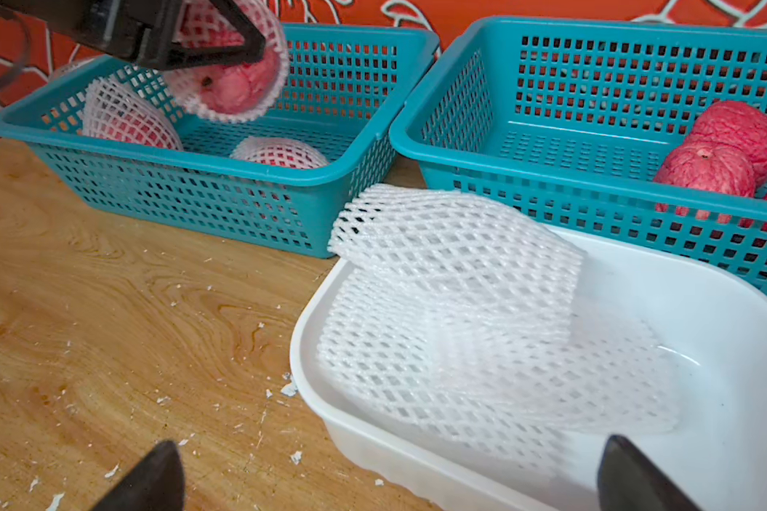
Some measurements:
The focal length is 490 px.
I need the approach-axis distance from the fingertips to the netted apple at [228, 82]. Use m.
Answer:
About 0.277 m.
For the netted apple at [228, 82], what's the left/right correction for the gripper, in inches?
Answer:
4.7 in to the left.
